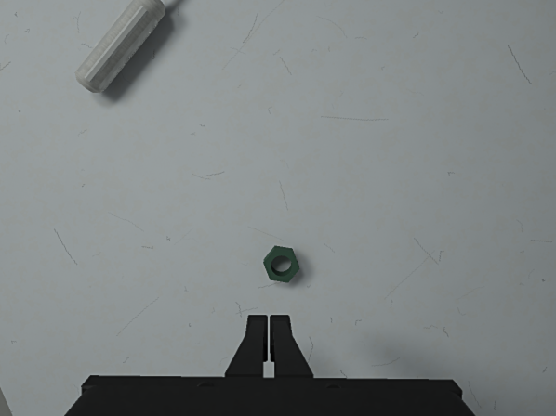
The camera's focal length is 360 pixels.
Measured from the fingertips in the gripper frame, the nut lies 8 millimeters to the right, 4 millimeters up and 60 millimeters forward.
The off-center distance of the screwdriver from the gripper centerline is 82 millimeters to the left.
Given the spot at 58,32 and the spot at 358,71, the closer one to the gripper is the spot at 358,71.
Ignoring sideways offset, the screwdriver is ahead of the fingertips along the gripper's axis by 51 millimeters.
